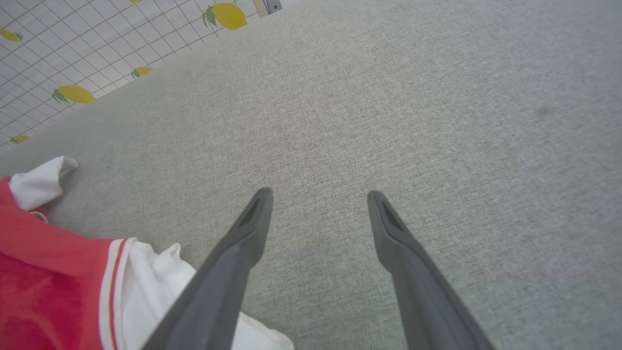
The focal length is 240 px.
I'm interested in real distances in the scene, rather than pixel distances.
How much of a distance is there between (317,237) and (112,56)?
94.3cm

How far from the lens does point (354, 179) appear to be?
0.481 ft

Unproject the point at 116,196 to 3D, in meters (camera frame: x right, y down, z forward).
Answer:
(-0.162, 0.019, 0.196)

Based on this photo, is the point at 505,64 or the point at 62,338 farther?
the point at 505,64

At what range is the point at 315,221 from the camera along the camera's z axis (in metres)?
0.140

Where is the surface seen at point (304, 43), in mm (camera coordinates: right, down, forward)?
(-7, -127, 234)

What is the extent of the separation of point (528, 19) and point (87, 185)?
0.402m

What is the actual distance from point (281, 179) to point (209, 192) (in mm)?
54

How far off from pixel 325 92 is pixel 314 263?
128mm

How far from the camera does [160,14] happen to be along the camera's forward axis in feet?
2.185

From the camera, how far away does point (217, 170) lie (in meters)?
0.178

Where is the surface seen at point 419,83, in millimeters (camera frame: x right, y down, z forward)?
(77, -65, 171)

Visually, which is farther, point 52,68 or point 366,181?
point 52,68

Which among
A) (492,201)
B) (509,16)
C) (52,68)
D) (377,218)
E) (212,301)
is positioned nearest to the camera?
(212,301)

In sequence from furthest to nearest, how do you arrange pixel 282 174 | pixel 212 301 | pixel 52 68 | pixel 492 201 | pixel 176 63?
1. pixel 52 68
2. pixel 176 63
3. pixel 282 174
4. pixel 492 201
5. pixel 212 301

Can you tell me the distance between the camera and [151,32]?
0.696 m

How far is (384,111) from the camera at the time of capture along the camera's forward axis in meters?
0.167

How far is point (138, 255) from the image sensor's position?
0.479 ft

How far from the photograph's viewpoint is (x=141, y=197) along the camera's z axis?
0.613 ft

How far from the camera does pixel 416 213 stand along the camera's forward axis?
0.129m

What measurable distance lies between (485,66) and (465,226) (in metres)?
0.119

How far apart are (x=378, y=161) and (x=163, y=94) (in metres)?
0.250

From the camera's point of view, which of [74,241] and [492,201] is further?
[74,241]
